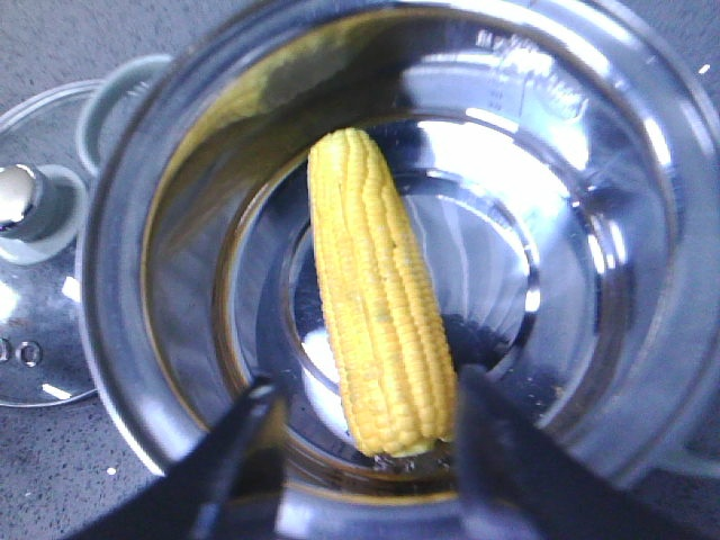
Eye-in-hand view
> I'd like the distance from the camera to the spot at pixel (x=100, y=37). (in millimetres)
444 millimetres
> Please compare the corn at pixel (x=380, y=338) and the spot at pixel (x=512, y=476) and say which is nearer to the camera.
the spot at pixel (x=512, y=476)
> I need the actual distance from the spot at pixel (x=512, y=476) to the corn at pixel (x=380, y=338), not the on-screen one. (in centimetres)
14 centimetres
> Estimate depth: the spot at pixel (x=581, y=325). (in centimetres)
25 centimetres
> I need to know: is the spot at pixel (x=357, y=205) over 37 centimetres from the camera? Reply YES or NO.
NO
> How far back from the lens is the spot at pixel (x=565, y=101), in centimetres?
24 centimetres
